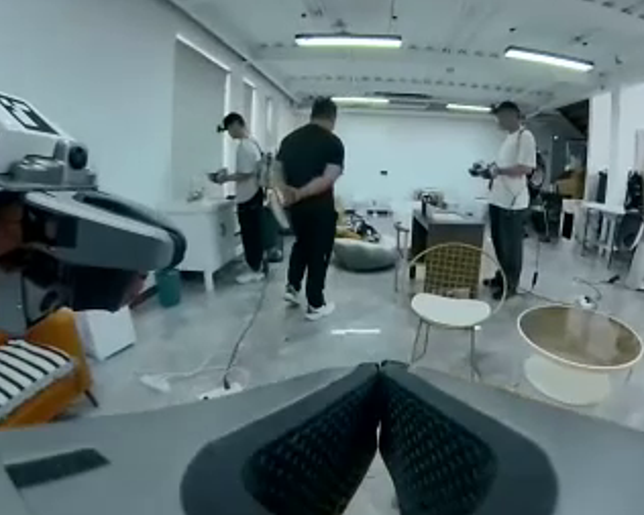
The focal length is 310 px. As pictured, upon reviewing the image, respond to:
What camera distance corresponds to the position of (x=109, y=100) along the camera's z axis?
1.909 m

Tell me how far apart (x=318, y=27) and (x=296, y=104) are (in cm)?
256.1

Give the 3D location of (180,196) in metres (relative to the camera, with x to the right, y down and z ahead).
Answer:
(-1.472, -0.591, 3.055)

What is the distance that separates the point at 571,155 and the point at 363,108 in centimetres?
413.3

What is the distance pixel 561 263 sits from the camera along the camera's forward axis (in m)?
3.284

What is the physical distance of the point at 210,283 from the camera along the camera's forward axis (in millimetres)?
2917

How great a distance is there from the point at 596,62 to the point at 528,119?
2112 millimetres

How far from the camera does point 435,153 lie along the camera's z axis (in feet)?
16.170

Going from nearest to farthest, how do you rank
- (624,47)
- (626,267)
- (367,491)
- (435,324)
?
(367,491) < (435,324) < (624,47) < (626,267)

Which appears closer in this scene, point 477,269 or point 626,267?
point 477,269

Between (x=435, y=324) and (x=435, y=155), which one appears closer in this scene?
(x=435, y=324)

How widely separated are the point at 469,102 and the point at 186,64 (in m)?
4.522

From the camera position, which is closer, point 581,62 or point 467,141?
point 581,62

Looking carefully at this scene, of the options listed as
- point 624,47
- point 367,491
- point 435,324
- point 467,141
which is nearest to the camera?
point 367,491

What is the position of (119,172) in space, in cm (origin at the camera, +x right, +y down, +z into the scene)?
(-158.6, -60.2, 215.8)

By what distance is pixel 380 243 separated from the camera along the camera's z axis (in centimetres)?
346.5

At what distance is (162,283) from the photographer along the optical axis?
99.01 inches

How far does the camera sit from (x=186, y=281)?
306.2 centimetres

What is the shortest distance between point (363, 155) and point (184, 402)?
15.392 ft

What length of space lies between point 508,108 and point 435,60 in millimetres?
1942

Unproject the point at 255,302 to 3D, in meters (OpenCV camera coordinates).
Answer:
(-0.576, 0.391, 2.704)

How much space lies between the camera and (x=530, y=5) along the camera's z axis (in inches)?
66.12

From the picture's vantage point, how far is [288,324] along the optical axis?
2343mm
